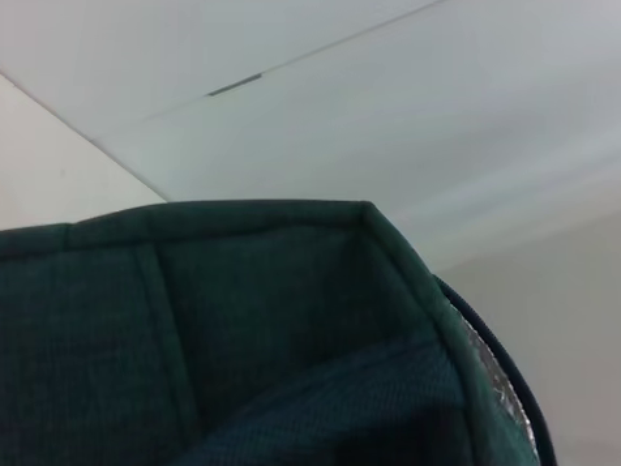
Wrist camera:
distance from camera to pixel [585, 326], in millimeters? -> approximately 1447 mm
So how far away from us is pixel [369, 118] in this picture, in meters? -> approximately 0.732 m
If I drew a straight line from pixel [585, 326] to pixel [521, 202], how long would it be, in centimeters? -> approximately 37.5 cm
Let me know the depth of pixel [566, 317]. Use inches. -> approximately 57.0 in
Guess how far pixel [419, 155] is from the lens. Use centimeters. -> approximately 86.7 cm
